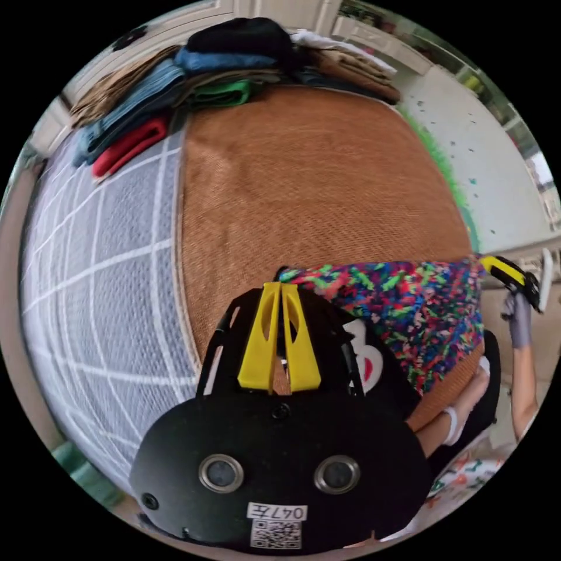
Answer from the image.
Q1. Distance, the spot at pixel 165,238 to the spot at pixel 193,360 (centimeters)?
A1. 28.0 centimeters.

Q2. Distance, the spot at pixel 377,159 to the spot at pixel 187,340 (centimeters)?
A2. 73.2 centimeters.

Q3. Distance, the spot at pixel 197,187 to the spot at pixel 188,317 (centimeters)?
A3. 30.5 centimeters.

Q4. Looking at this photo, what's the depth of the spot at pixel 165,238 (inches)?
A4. 12.4 inches.

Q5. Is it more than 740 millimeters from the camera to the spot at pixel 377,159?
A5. No.

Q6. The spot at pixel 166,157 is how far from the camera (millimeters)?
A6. 322 millimeters.

